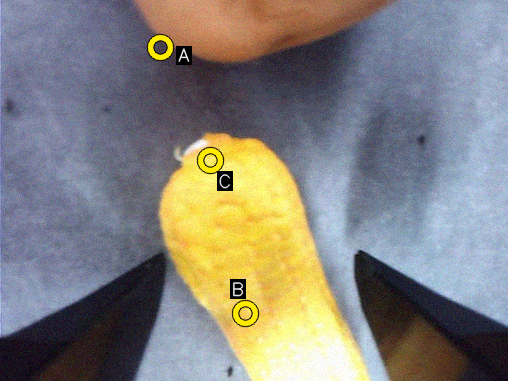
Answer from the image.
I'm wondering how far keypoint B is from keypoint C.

They're about 1.8 inches apart.

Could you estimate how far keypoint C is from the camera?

Its depth is about 3.8 inches.

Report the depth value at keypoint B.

Approximately 4.0 inches.

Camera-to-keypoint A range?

It's roughly 4.8 inches from the lens.

